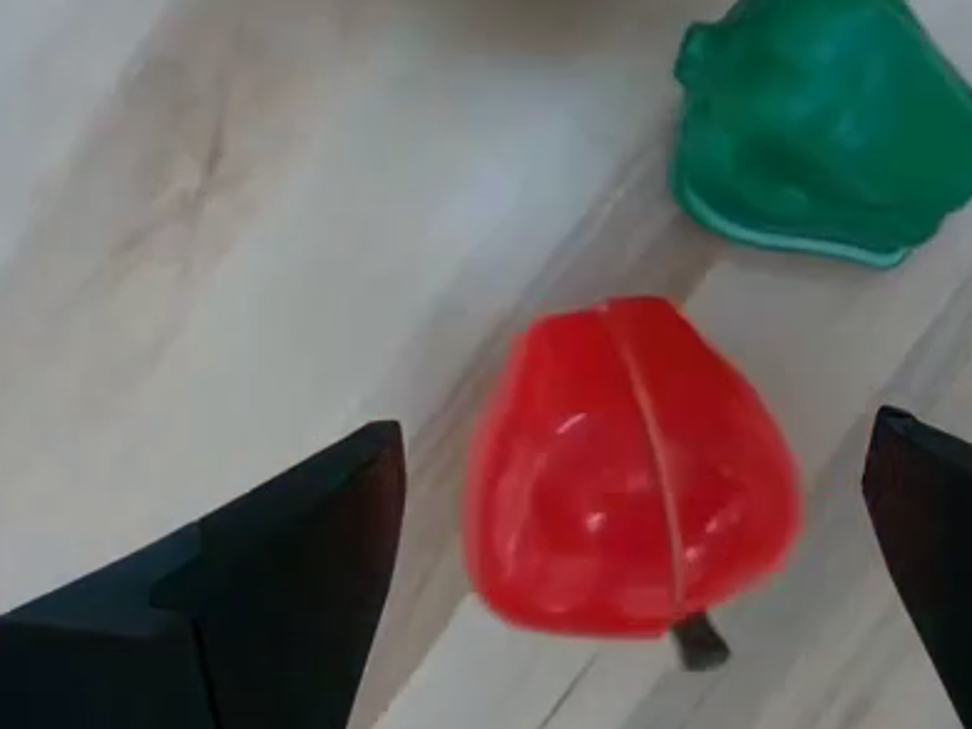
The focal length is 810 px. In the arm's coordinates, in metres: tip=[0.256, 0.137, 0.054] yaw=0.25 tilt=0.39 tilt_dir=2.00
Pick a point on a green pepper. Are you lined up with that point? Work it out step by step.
Green pepper: pixel (831, 105)
Where the gripper would land: (627, 438)
Gap right in the image ~ 0.033 m
Gap up in the image ~ 0.051 m
Image right, in the arm's axes = (cos(yaw), sin(yaw)) = (cos(0.25), sin(0.25)) = (0.969, 0.247)
Image up, in the arm's axes = (-sin(yaw), cos(yaw)) = (-0.247, 0.969)
Move = gap right * image right + gap up * image up = 0.033 * (0.969, 0.247) + 0.051 * (-0.247, 0.969) = (0.019, 0.058) m
Goal = tip + move = (0.256, 0.137) + (0.019, 0.058) = (0.275, 0.195) m
Distance to move = sqrt(0.019**2 + 0.058**2) = 0.061 m
Lined up (within 0.02 m)? 0.061 >= 0.02, so no
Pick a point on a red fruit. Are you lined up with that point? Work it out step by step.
Red fruit: pixel (627, 473)
Where the gripper would land: (627, 438)
Gap right in the image ~ 0.001 m
Gap up in the image ~ -0.005 m
Image right, in the arm's axes = (cos(yaw), sin(yaw)) = (cos(0.25), sin(0.25)) = (0.969, 0.247)
Image up, in the arm's axes = (-sin(yaw), cos(yaw)) = (-0.247, 0.969)
Move = gap right * image right + gap up * image up = 0.001 * (0.969, 0.247) + (-0.005) * (-0.247, 0.969) = (0.002, -0.005) m
Goal = tip + move = (0.256, 0.137) + (0.002, -0.005) = (0.258, 0.132) m
Distance to move = sqrt(0.002**2 + (-0.005)**2) = 0.005 m
Lined up (within 0.02 m)? 0.005 < 0.02, so yes
